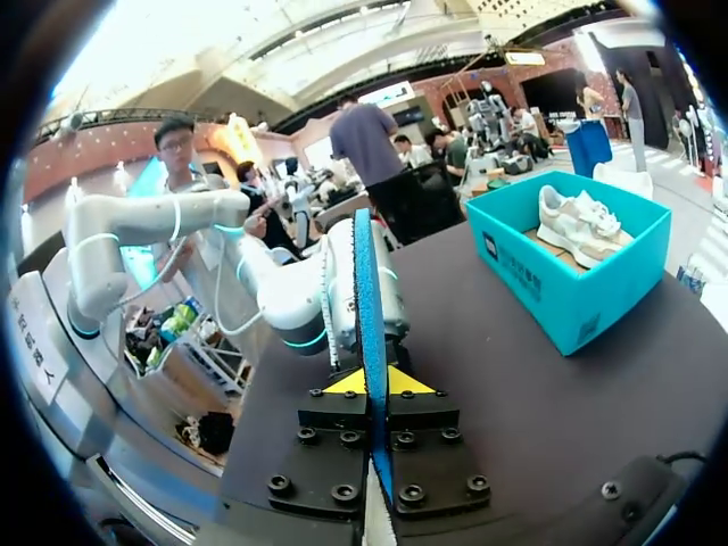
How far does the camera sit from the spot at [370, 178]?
The spot at [370, 178] lies at roughly 1.80 m from the camera.
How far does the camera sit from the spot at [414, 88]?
The spot at [414, 88] lies at roughly 5.11 m from the camera.
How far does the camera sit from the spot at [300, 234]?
The spot at [300, 234] lies at roughly 3.13 m from the camera.
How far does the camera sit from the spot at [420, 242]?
The spot at [420, 242] lies at roughly 0.77 m from the camera.
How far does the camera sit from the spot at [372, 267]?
The spot at [372, 267] lies at roughly 0.10 m from the camera.
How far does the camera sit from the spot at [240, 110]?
The spot at [240, 110] lies at roughly 4.36 m from the camera.
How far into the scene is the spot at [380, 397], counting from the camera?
From the viewpoint of this photo, the spot at [380, 397] is 0.09 m away.
